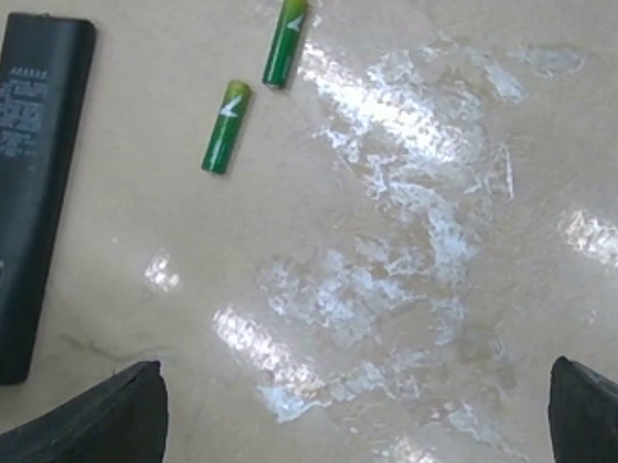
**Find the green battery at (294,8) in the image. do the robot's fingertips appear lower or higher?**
lower

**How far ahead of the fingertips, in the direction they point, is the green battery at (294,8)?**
0.230 m

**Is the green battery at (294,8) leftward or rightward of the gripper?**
left

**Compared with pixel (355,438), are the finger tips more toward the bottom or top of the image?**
top

